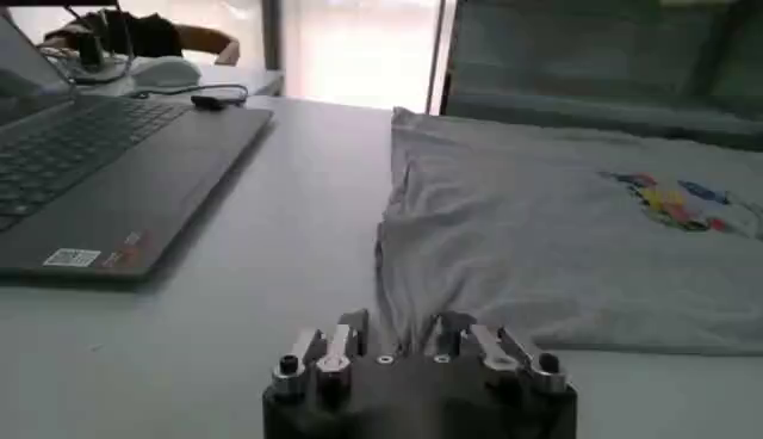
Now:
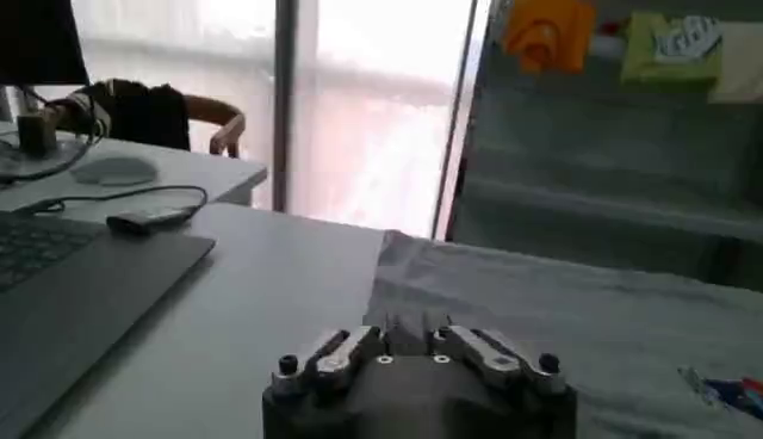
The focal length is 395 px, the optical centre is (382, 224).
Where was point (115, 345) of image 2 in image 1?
[240, 155]
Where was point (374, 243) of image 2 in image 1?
[387, 116]
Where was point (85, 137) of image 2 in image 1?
[119, 56]
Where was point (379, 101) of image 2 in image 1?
[366, 23]
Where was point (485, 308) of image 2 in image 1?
[471, 146]
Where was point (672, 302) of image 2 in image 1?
[605, 144]
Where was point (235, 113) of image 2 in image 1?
[228, 40]
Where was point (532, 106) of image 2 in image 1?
[510, 20]
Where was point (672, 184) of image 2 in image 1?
[634, 88]
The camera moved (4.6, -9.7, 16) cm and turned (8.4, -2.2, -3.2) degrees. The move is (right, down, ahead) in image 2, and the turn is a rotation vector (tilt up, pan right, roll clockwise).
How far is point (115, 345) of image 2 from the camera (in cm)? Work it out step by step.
In image 1: (240, 155)
Lens distortion: small
With the camera's turn undone = (240, 155) rotated by (-8.4, 2.2, 3.2) degrees = (261, 207)
Parallax in x = 261 - 115 = 146 px
Pixels from centre = 261 - 382 = -121 px
Depth = (focal length × move right - pixels from centre × move ahead) / parallax = (395 × 4.6 - (-121) × 16) / 146 = (1817 - (-1936)) / 146 = 3753 / 146 = 25.7 cm
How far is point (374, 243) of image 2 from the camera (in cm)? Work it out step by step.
In image 1: (387, 116)
Lens distortion: small
With the camera's turn undone = (387, 116) rotated by (-8.4, 2.2, 3.2) degrees = (406, 177)
Parallax in y = 177 - 243 = -66 px
Pixels from centre = 177 - 224 = -47 px
Depth = (focal length × move down - pixels from centre × move ahead) / parallax = (395 × (-9.7) - (-47) × 16) / (-66) = (-3831.5 - (-752)) / (-66) = -3079.5 / (-66) = 46.7 cm
